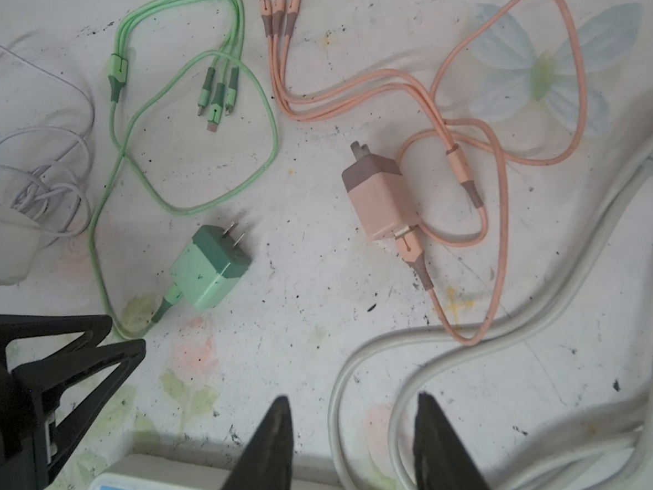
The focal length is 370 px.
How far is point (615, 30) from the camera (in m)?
0.241
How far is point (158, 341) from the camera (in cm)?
30.1
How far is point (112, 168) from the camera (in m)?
0.341
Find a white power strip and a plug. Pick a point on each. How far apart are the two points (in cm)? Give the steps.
White power strip: at (147, 484), depth ≈ 25.5 cm
Plug: at (210, 265), depth ≈ 26.6 cm
Gap in the image plane ≈ 14.4 cm
Depth gap = 26.6 - 25.5 = 1.1 cm
Total distance = sqrt(gap in the image plane^2 + depth gap^2) = sqrt(14.4^2 + 1.1^2) = 14.4 cm
